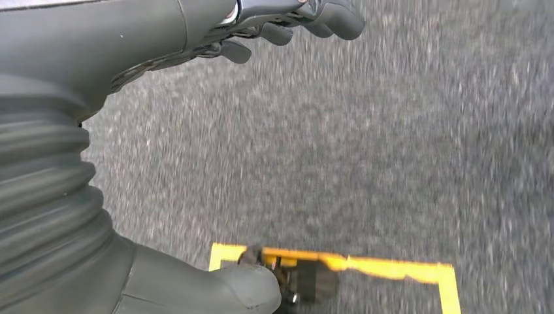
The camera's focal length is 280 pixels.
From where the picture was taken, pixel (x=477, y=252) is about three hundred fifty millimetres away.
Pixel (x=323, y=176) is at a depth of four hundred forty-eight millimetres.
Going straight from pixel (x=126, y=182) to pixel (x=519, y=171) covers six hundred eighty-eight millimetres.
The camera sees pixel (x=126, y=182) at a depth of six hundred seventeen millimetres.
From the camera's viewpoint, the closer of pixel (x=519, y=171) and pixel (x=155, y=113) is pixel (x=519, y=171).
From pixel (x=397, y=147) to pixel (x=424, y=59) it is one hundred forty millimetres.
